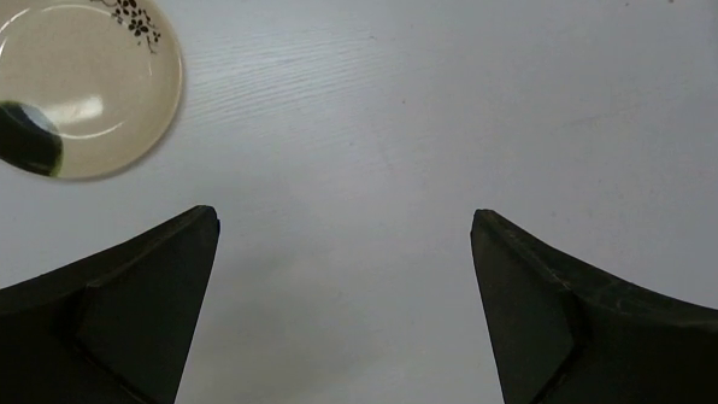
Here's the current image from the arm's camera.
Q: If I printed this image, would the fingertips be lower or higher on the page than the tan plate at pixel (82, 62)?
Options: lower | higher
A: lower
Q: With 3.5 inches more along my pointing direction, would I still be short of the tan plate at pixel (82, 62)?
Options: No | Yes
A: Yes
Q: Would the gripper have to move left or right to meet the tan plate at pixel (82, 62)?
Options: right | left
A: left
